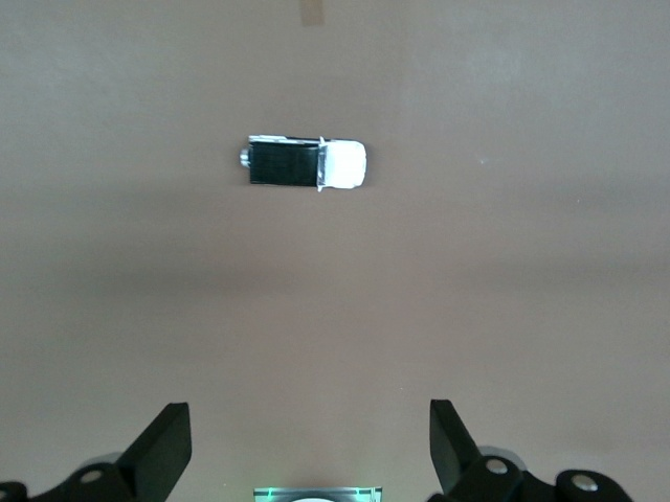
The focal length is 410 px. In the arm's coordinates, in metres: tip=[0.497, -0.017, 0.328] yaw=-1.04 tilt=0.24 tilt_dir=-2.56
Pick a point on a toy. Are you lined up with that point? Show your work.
Toy: at (306, 163)
Going straight down, the gripper lands at: (325, 215)
Offset right in the picture ≈ -0.017 m
Offset up in the picture ≈ 0.067 m
Picture right, in the arm's axes = (cos(yaw), sin(yaw)) = (cos(-1.04), sin(-1.04)) = (0.506, -0.862)
Picture up, in the arm's axes = (-sin(yaw), cos(yaw)) = (0.862, 0.506)
Move = offset right * picture right + offset up * picture up = -0.017 * (0.506, -0.862) + 0.067 * (0.862, 0.506) = (0.049, 0.049) m
New position = tip + move = (0.497, -0.017) + (0.049, 0.049) = (0.546, 0.032) m
Distance to move = sqrt(0.049^2 + 0.049^2) = 0.069 m
Lined up (within 0.02 m)? 0.069 >= 0.02, so no
